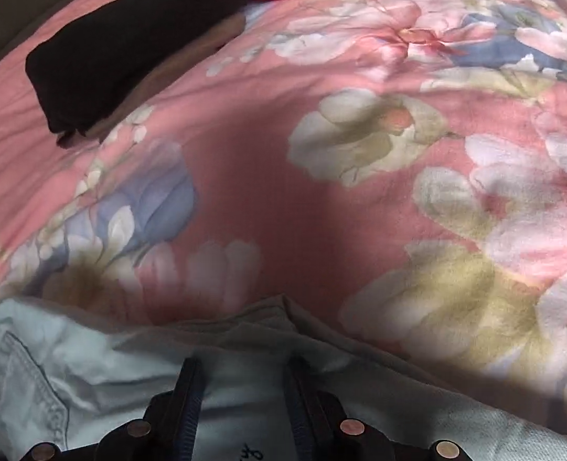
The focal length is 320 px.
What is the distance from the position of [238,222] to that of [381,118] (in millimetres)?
84

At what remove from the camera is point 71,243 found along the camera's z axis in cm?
20.4

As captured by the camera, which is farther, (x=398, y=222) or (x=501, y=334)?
(x=398, y=222)

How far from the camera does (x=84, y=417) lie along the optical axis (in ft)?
0.295

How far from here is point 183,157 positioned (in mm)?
187

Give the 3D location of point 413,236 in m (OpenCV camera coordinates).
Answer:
(0.046, 0.001, 0.108)

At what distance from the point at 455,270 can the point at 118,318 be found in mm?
149

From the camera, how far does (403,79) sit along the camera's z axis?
160mm

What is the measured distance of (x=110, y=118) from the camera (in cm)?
27.9

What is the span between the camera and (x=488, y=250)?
0.094 m

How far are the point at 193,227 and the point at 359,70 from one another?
0.438 feet

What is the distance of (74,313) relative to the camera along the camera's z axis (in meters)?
0.119

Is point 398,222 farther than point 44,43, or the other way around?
point 44,43

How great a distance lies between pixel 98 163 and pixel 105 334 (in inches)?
7.69

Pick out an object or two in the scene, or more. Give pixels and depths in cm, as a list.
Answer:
- pants (238, 451): 7.9 cm

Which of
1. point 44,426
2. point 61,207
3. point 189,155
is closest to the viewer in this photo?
point 44,426

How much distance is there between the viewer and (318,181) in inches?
5.41

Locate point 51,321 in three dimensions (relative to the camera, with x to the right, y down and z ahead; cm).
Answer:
(-10.8, 3.8, 11.8)
